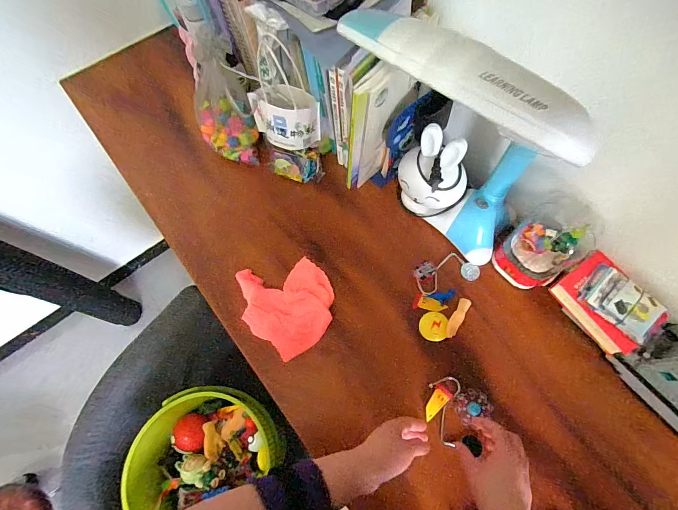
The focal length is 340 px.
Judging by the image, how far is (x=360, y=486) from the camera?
1.218 feet

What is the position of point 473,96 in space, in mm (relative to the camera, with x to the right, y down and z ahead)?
(109, -126, 268)

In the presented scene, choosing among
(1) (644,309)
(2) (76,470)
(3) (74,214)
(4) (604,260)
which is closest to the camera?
(1) (644,309)

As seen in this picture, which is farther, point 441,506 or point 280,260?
point 280,260

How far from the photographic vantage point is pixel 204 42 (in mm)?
570

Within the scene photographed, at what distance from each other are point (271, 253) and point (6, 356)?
148.2 cm

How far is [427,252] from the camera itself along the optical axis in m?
0.633

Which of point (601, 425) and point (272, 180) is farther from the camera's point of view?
point (272, 180)

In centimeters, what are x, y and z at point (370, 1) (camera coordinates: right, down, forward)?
(4.4, -34.6, 46.7)

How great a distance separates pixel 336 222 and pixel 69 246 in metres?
1.059

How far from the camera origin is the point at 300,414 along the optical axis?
1.794 feet

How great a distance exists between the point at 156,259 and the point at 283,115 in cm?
118.0

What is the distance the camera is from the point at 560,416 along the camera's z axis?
0.514 meters

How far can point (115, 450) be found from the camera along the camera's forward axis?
25.70 inches

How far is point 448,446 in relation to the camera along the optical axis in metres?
0.505

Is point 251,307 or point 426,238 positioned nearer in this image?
point 251,307

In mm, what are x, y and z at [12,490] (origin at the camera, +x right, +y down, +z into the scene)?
(-1055, 764, 1115)

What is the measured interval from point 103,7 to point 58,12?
0.117m

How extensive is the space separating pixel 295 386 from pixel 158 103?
28.38 inches

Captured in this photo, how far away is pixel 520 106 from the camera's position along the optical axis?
24.4cm

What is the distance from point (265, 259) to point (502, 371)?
1.515 ft

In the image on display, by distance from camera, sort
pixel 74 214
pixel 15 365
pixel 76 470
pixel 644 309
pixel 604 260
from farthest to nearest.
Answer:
pixel 15 365
pixel 74 214
pixel 76 470
pixel 604 260
pixel 644 309

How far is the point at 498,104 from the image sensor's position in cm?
25.5
